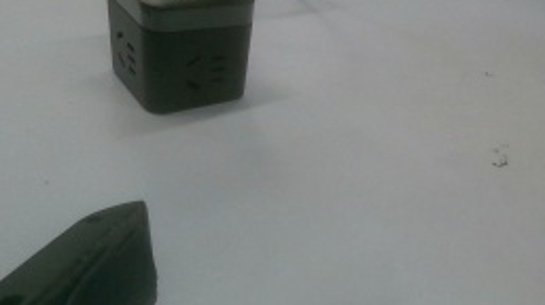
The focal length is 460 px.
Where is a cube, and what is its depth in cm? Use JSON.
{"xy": [179, 34], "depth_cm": 21.6}
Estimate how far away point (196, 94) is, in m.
0.242
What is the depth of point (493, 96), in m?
0.339
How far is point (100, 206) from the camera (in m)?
0.181
